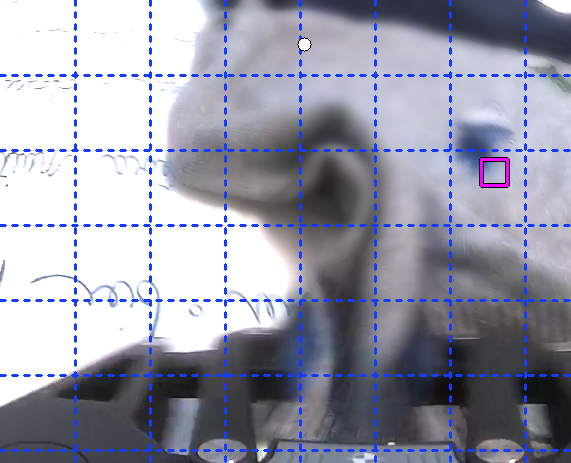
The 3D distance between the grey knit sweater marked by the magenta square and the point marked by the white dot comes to 0.146 m.
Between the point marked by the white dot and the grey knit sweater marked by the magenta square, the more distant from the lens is the point marked by the white dot.
